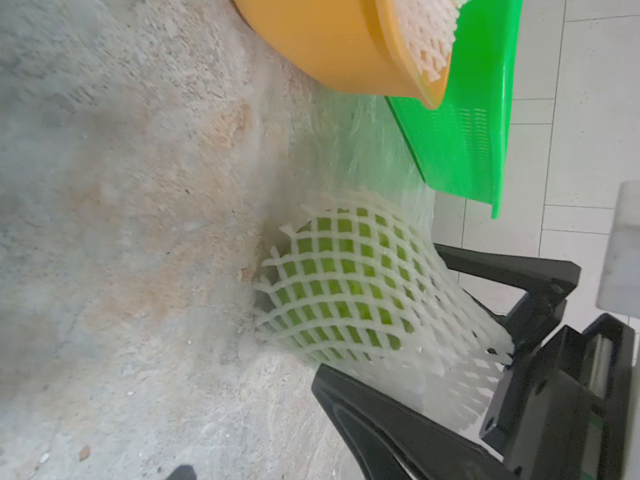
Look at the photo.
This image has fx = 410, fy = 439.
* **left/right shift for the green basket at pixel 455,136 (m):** right by 0.11
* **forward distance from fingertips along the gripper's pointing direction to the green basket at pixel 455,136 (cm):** 30
